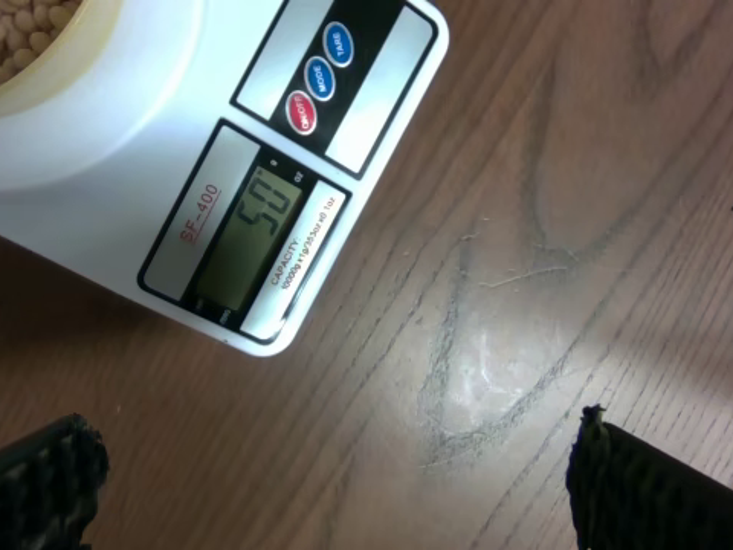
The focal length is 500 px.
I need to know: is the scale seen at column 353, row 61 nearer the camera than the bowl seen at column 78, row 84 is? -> no
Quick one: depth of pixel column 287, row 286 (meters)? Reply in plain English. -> Somewhere near 0.189 m.
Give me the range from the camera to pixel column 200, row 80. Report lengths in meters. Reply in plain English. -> Depth: 0.170 m.
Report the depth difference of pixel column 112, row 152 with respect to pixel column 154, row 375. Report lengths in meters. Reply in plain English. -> That's about -0.042 m.
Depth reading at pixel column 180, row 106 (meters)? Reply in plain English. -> 0.169 m from the camera.
